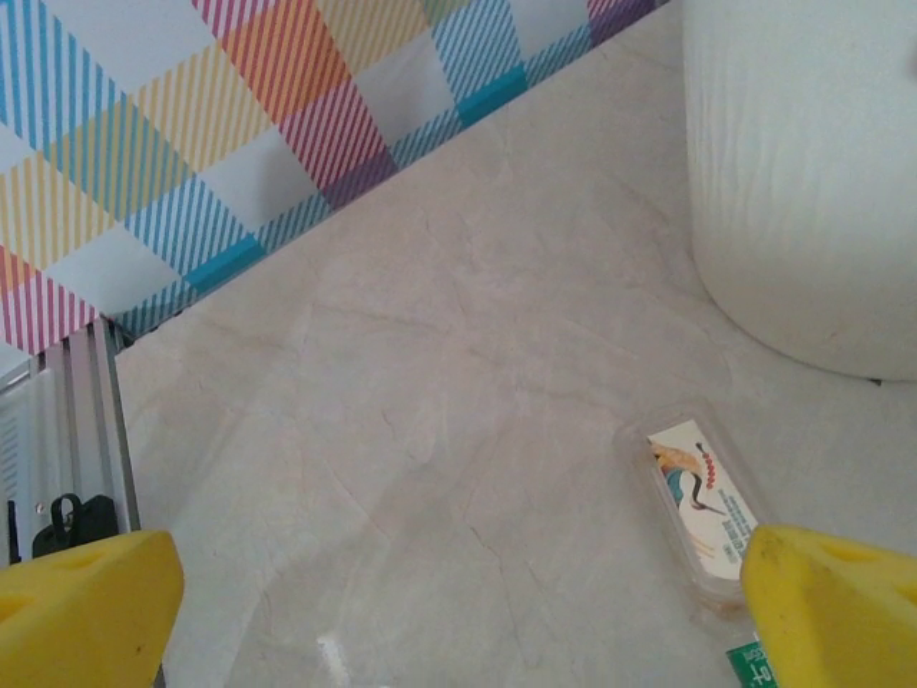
am i left of the white-labelled bottle @ 699,498
Answer yes or no.
Answer:
Yes.
How far to go forward till I'm level with the white-labelled bottle @ 699,498?
Answer:
14.5 cm.
